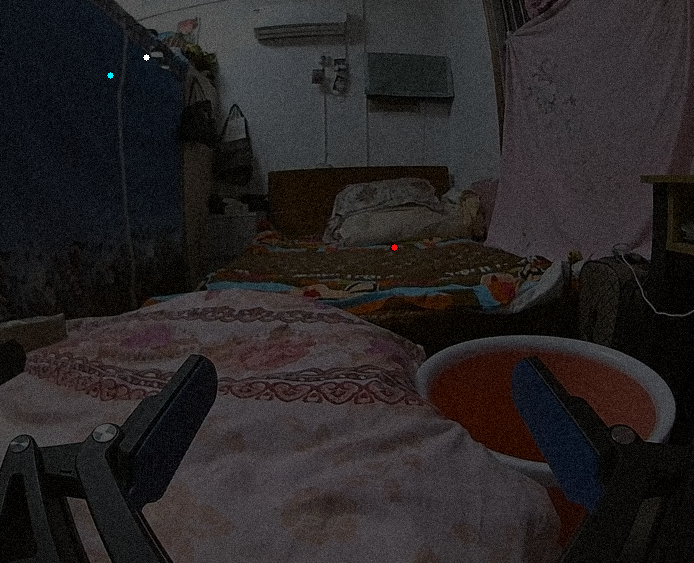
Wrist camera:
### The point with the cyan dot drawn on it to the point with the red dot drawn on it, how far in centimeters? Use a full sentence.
The Euclidean distance from the point with the cyan dot drawn on it to the point with the red dot drawn on it measures 171 centimeters.

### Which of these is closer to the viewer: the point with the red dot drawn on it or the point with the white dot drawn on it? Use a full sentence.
Depth-wise, of the point with the red dot drawn on it and the point with the white dot drawn on it, the nearer is the point with the white dot drawn on it.

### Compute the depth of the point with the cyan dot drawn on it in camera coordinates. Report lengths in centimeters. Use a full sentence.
The point with the cyan dot drawn on it sits 102 centimeters from the camera.

